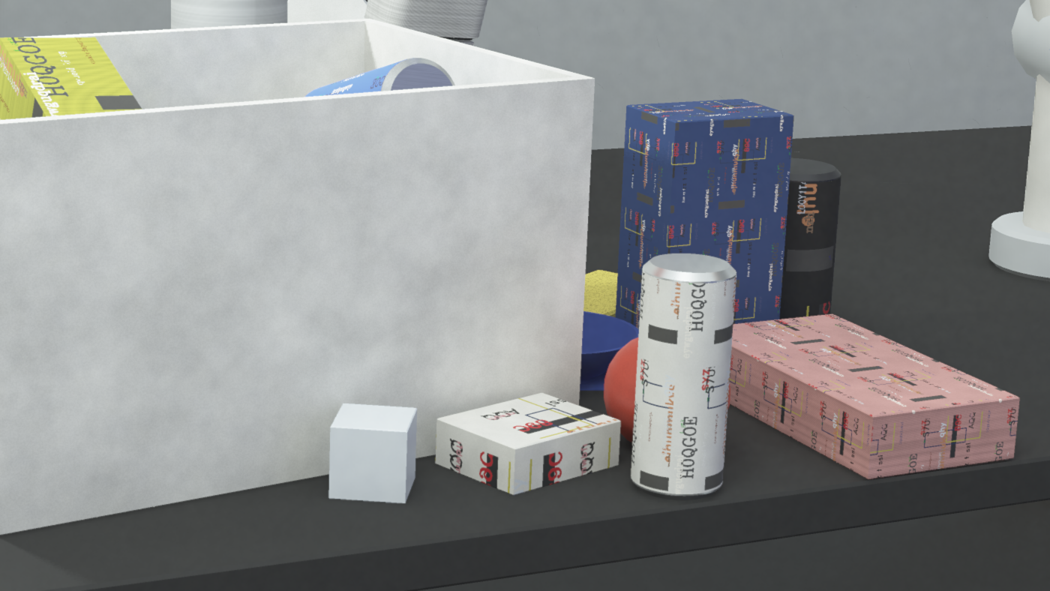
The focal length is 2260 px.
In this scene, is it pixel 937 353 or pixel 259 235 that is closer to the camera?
pixel 259 235

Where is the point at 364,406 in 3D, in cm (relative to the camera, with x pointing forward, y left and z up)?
(129.1, 9.2, -6.4)

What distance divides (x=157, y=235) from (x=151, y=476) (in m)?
0.14

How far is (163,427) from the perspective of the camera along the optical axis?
1.23 meters

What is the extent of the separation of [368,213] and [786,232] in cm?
41.7

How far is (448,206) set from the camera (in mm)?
1308

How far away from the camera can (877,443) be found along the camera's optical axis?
132.8cm

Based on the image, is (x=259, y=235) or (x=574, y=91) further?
(x=574, y=91)

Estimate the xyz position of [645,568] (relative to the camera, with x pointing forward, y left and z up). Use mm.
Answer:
(2996, -160, -362)

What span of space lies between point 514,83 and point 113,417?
0.30 meters

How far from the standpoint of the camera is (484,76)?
1.43m

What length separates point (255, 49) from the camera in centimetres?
149.6

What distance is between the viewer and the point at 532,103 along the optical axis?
4.347 feet

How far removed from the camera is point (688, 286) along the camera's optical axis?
1.25 meters

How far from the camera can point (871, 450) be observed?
52.26 inches

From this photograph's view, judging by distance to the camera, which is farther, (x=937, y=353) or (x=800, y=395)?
(x=937, y=353)

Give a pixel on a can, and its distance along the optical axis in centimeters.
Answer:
(682,376), 126.5 centimeters

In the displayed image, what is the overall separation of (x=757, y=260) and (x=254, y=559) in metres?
0.49
